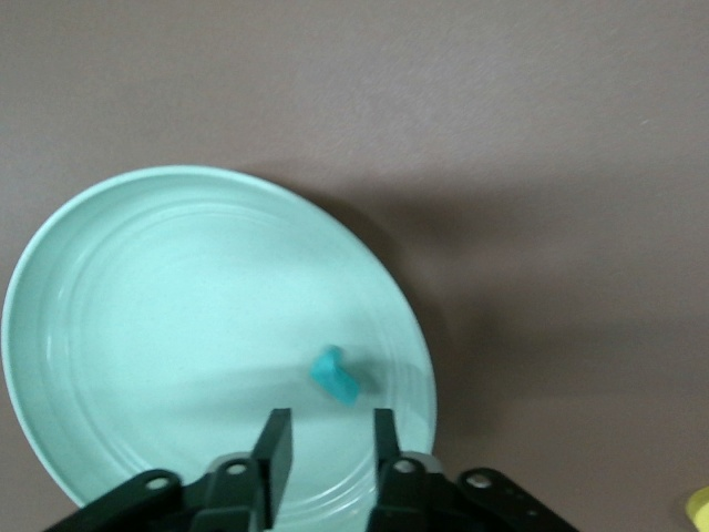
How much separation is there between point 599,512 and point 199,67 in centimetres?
27.2

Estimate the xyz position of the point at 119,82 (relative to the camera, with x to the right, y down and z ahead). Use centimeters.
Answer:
(-10.3, -8.1, 18.3)

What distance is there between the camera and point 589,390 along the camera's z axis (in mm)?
190

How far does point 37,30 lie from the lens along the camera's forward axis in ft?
0.597

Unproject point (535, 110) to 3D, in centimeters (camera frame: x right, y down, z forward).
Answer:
(6.9, -6.2, 16.5)

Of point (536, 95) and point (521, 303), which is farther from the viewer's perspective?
point (521, 303)

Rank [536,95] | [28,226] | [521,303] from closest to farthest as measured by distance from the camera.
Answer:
1. [536,95]
2. [521,303]
3. [28,226]

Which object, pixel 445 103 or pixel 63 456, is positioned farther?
pixel 63 456

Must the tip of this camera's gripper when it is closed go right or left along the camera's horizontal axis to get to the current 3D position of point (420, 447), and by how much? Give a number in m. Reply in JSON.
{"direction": "right", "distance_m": 0.037}

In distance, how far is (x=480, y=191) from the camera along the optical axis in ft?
0.575

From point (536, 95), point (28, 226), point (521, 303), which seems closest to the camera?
point (536, 95)

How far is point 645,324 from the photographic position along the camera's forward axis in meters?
0.180

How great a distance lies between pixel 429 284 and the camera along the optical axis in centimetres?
18.7

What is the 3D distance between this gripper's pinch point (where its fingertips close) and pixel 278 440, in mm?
31

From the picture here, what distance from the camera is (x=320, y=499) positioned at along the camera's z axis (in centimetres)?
20.9

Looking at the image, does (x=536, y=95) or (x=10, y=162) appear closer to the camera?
(x=536, y=95)

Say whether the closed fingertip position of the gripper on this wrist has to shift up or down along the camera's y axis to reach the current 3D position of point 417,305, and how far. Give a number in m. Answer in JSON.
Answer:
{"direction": "up", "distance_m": 0.047}

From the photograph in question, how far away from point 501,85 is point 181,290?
0.528 feet

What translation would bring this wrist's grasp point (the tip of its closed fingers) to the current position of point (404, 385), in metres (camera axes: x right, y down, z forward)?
(0.030, -0.014, 0.017)

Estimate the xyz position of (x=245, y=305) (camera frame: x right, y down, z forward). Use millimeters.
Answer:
(-51, 16, 193)

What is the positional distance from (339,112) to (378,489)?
0.137m

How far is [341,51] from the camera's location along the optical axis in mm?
169

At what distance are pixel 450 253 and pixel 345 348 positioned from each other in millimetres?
62

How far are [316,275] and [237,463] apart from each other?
8.4 cm

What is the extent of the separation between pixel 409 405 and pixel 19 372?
0.590 feet

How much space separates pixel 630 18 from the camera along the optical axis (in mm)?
154

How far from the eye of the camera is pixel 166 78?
18.0 centimetres
